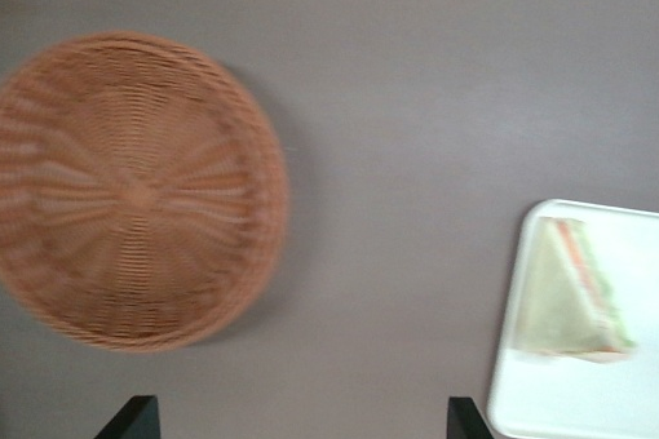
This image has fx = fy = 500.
1. How far do the fingertips need to slide left or right to match up with the reddish-brown wicker basket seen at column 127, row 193? In cm, please.
20.4 to the left
2. Report the distance the sandwich lies ahead of the fingertips along the gripper's heading. In cm, please.
29.9
3. How far to the side of the end effector does the sandwich lie? In cm, please.
23.4 to the right
4. Along the viewing direction, how far away is the reddish-brown wicker basket? In cm, please.
50.1
